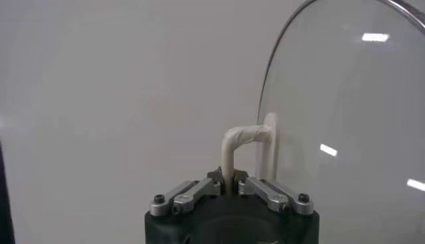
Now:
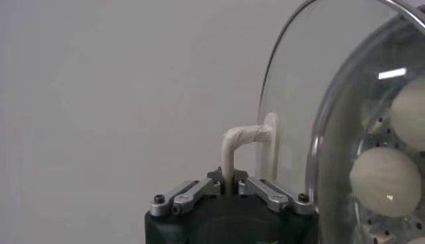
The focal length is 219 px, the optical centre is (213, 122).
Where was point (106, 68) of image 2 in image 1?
out of view
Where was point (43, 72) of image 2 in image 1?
out of view
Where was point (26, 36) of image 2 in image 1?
out of view
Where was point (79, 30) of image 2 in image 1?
out of view
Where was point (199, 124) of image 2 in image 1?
out of view
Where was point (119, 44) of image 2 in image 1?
out of view
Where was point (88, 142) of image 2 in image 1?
out of view
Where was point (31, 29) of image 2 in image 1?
out of view
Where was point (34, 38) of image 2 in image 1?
out of view
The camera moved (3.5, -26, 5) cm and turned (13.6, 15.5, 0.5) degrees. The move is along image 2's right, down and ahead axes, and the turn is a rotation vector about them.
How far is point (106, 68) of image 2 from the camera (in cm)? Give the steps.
Same point in image 1: out of view, so can't triangulate
Estimated depth ≈ 49.1 cm
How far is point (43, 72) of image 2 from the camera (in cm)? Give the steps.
Same point in image 1: out of view, so can't triangulate
Estimated depth ≈ 50.0 cm
